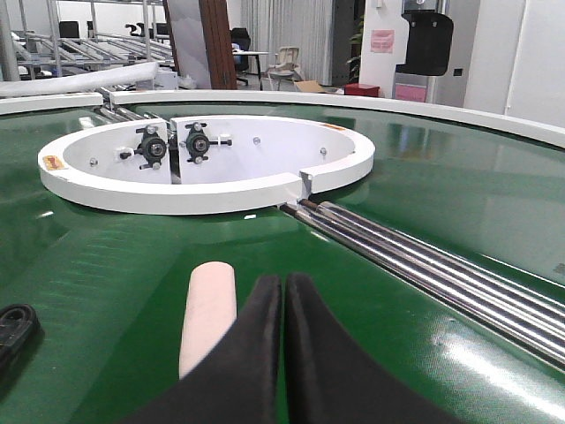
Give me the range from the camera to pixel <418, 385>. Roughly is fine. About 13 inches.
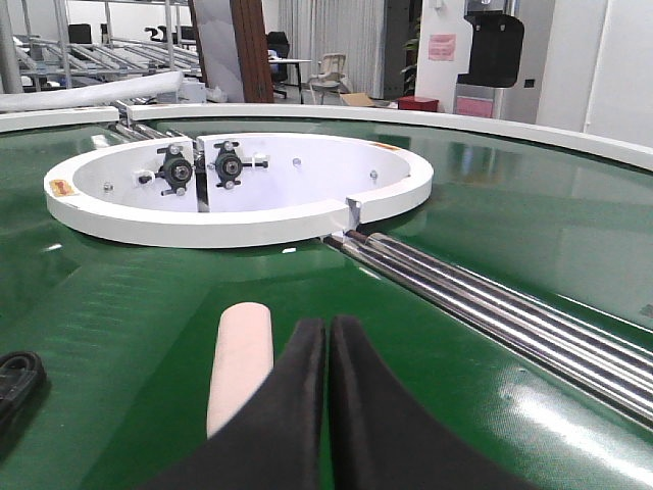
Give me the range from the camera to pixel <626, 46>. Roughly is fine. About 121 inches.
